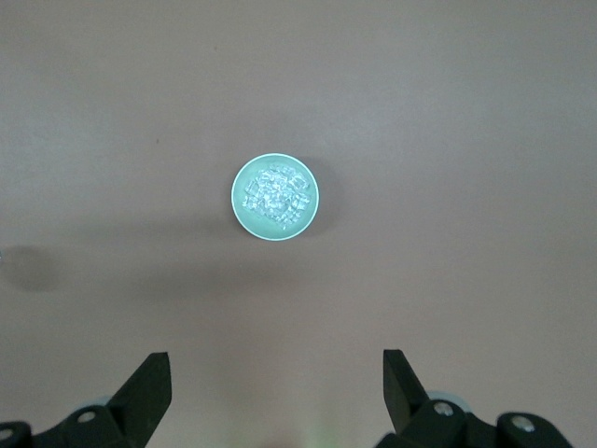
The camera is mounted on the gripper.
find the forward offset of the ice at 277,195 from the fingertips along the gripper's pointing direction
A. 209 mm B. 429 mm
B.
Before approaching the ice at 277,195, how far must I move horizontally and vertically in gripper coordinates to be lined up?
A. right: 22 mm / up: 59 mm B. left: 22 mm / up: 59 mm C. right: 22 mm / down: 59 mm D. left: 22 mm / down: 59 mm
B.
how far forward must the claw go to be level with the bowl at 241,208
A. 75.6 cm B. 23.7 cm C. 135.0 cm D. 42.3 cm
D.
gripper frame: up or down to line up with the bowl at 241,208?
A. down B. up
B.
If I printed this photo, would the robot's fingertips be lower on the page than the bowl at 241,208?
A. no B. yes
B.
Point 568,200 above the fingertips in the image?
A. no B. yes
B.
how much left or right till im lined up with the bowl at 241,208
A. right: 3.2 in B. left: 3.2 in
B.
